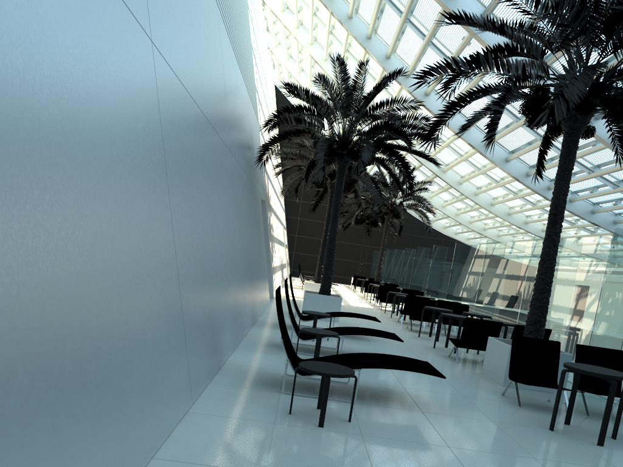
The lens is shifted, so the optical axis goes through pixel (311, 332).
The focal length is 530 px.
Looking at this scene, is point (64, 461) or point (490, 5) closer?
point (64, 461)

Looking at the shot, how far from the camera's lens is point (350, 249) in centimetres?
3856

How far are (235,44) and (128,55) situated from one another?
9125 mm

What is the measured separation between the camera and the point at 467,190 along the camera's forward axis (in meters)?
25.7

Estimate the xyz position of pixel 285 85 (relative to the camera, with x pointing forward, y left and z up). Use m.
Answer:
(13.90, 0.68, 6.47)

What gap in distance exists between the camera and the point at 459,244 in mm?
16421

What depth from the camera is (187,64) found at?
20.2 ft

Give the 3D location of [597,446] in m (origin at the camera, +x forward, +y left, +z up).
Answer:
(5.71, -3.08, -1.23)

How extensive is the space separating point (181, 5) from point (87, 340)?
5021 millimetres

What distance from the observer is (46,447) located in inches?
91.0

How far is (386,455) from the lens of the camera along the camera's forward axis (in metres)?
4.49

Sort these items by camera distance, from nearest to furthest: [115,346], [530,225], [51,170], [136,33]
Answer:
[51,170], [115,346], [136,33], [530,225]

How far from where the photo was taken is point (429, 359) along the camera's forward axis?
32.7 ft

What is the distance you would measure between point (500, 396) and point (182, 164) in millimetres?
5234

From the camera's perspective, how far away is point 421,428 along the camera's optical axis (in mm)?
5399

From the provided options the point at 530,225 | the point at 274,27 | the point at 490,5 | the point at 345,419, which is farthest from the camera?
the point at 274,27

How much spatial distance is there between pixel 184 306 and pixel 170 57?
251 centimetres

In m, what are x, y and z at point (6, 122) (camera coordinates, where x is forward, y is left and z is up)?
(2.20, 1.26, 0.87)

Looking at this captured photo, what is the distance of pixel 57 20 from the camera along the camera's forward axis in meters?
2.76

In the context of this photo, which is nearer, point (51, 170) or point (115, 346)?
point (51, 170)

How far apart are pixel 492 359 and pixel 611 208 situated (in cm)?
1320

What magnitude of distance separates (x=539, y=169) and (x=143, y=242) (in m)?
8.80

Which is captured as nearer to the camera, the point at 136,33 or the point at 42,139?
the point at 42,139
